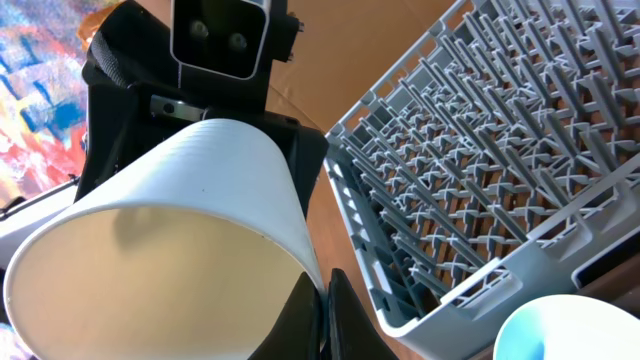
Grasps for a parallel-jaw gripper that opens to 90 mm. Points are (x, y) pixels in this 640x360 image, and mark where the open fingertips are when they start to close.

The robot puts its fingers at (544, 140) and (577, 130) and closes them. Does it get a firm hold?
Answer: Yes

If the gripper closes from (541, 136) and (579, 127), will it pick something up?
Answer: Yes

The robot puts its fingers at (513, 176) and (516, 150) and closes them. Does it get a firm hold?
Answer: Yes

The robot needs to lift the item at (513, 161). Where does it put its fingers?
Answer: [[507, 175], [533, 155]]

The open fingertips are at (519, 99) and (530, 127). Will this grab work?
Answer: Yes

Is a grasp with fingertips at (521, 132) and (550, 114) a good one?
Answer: No

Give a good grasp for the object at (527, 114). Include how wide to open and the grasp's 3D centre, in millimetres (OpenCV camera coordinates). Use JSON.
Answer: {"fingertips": [[504, 124], [543, 103]], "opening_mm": 50, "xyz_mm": [269, -84, 420]}

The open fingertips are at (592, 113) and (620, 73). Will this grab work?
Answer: Yes

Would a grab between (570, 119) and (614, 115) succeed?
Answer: No

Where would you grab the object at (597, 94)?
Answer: [[584, 99], [617, 97]]

